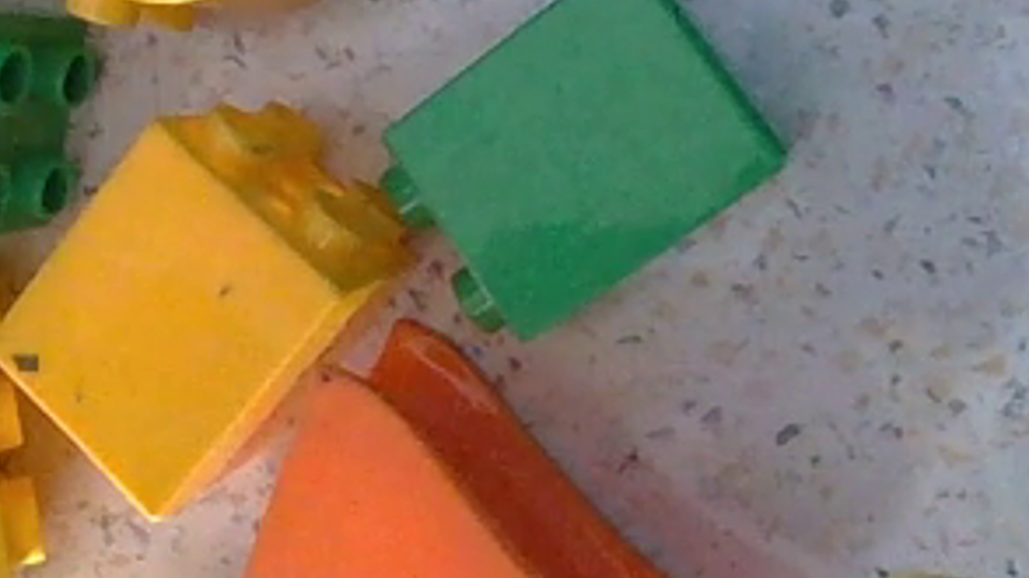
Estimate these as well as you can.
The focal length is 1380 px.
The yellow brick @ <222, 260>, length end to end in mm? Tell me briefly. About 47 mm, I think.
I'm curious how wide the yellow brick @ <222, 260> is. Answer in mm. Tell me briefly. Roughly 33 mm.
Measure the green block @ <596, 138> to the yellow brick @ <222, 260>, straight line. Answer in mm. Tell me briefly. Approximately 46 mm.
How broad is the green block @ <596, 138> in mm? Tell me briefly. Around 38 mm, I'd say.
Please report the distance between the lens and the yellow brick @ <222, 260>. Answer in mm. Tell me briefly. Maybe 161 mm.
